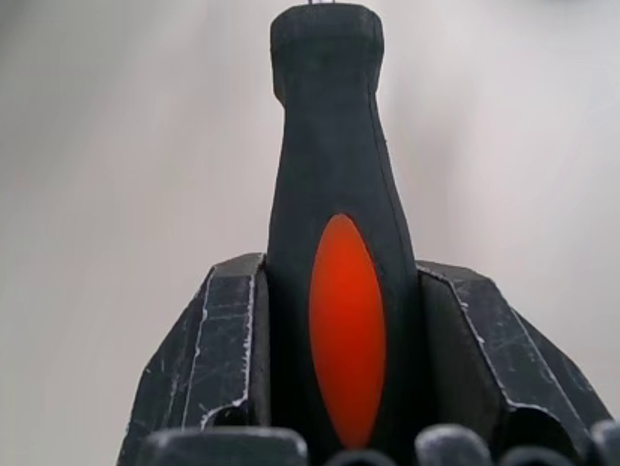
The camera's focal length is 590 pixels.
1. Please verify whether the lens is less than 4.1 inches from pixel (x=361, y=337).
yes
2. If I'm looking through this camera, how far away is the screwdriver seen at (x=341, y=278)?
roughly 3.2 inches
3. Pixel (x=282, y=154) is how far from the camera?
roughly 3.8 inches
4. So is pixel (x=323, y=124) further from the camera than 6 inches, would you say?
no
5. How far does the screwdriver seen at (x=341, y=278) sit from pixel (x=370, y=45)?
roughly 1.6 inches
